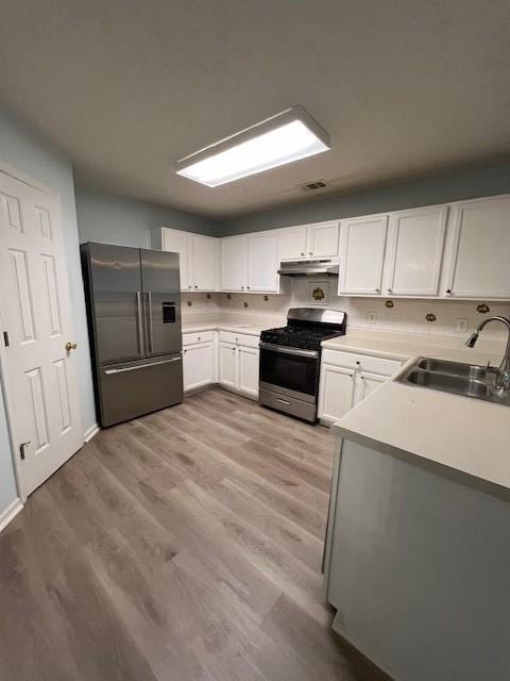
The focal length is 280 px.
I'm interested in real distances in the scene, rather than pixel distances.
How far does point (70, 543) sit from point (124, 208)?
10.5 feet

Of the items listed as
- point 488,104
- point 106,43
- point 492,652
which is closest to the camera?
point 492,652

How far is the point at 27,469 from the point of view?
1.88 m

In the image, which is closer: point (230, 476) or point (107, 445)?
point (230, 476)

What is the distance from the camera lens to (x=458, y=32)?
111 centimetres

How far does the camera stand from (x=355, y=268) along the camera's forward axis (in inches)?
110

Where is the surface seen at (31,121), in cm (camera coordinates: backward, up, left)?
(-175, 138, 142)

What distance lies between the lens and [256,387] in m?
3.48

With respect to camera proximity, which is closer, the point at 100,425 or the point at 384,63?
the point at 384,63

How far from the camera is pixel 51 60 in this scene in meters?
1.30

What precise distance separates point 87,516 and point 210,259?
10.3ft

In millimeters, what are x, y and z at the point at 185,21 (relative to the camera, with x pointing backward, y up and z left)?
(-1103, 1266, 277)

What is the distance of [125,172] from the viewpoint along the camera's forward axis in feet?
8.30

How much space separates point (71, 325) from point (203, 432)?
5.04 ft

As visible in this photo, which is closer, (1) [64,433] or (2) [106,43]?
(2) [106,43]

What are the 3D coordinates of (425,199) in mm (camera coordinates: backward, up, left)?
(-2588, 1314, -1592)

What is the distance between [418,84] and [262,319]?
2.89 meters

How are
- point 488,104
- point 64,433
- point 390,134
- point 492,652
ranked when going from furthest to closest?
point 64,433, point 390,134, point 488,104, point 492,652

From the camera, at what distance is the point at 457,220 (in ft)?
7.34

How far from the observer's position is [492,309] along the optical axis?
7.84 feet

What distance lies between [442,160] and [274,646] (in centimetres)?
321

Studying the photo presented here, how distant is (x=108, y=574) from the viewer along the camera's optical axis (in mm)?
1409

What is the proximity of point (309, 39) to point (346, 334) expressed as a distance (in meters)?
2.49
